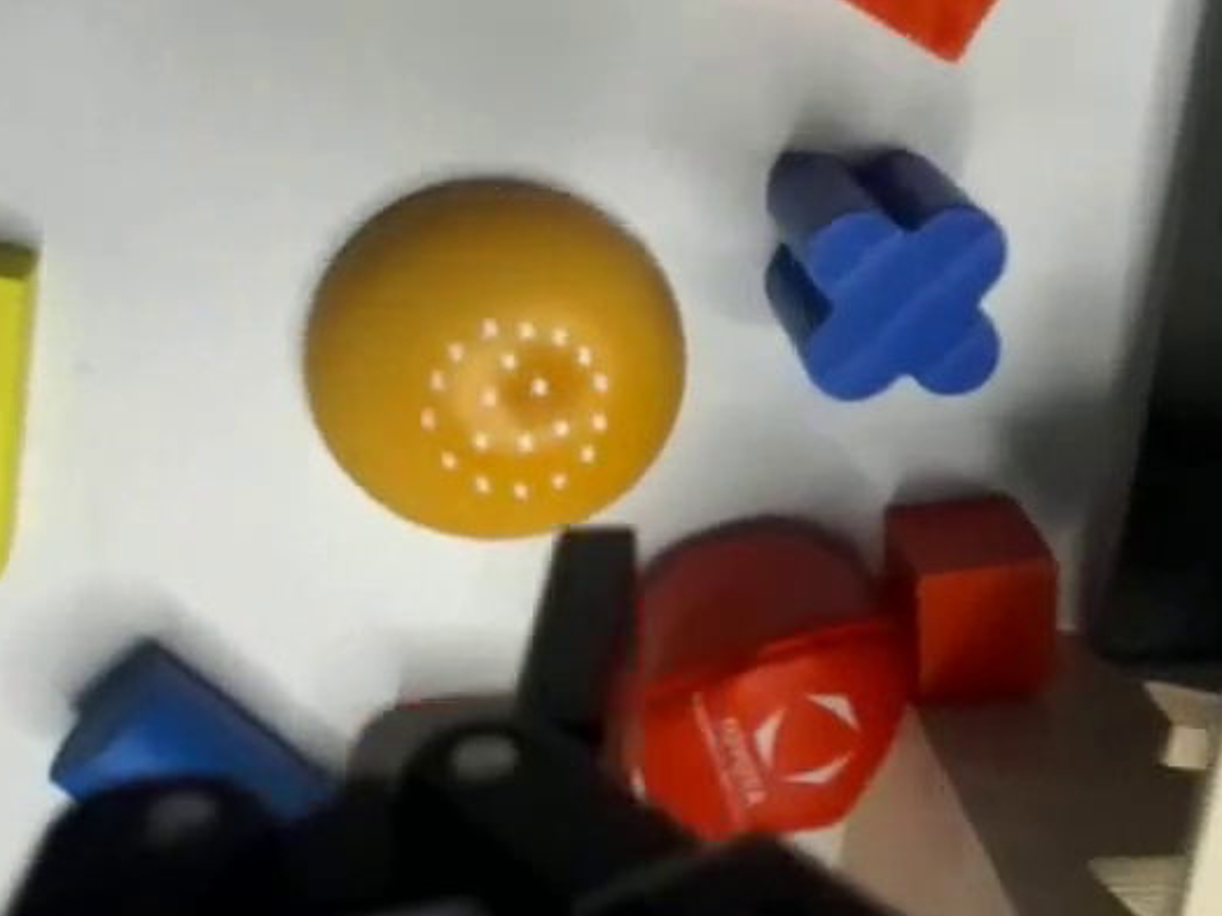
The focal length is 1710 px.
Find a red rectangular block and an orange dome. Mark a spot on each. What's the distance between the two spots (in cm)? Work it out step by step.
Red rectangular block: pixel (970, 564), depth: about 33.7 cm
Orange dome: pixel (491, 354), depth: about 31.0 cm
Gap in the image plane: about 9.9 cm
Depth gap = 33.7 - 31.0 = 2.7 cm
Total distance = sqrt(gap in the image plane^2 + depth gap^2) = sqrt(9.9^2 + 2.7^2) = 10.3 cm
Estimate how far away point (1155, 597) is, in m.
0.371
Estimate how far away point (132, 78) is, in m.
0.298
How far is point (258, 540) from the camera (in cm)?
33.6
